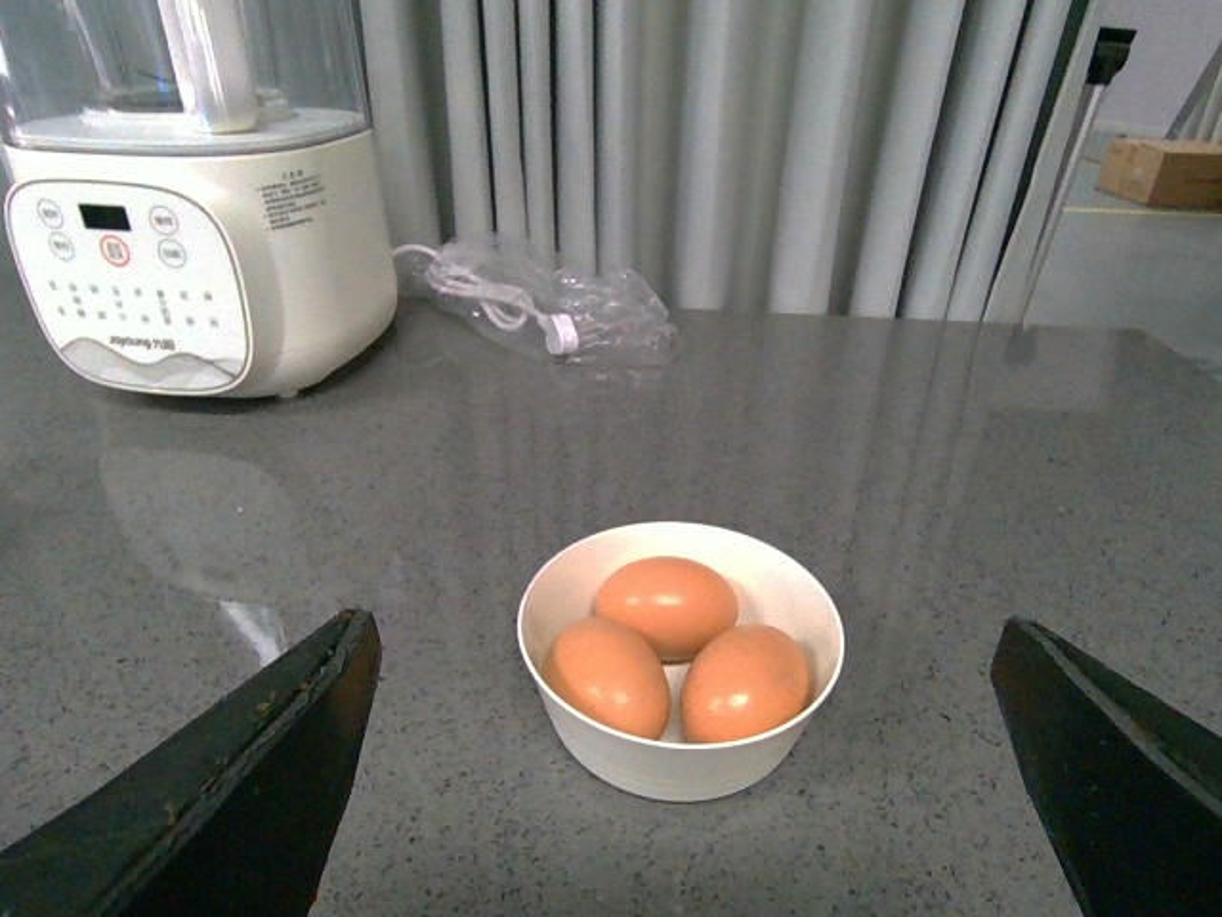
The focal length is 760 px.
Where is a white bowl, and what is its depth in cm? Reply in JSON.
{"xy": [682, 767], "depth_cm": 24.4}
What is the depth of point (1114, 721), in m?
0.079
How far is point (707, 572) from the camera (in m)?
0.307
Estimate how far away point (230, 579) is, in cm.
37.0
